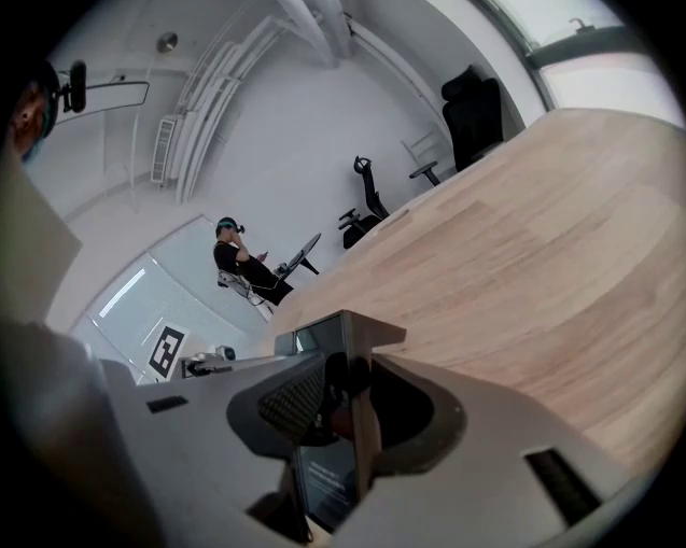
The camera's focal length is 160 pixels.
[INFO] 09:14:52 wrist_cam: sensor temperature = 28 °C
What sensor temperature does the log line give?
The log line gives a sensor temperature of 28 °C.
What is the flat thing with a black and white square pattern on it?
It looks like a printed square marker, the kind a camera can track.
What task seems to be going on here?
The gripper seems to be holding or picking up a dark, flat device that looks like a phone.
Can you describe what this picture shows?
A fisheye view from a gripper shows a dark, flat device between its jaws, a light wood surface, and a white room with office chairs and a seated person dressed in black.
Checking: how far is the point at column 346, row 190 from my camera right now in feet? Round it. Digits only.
6
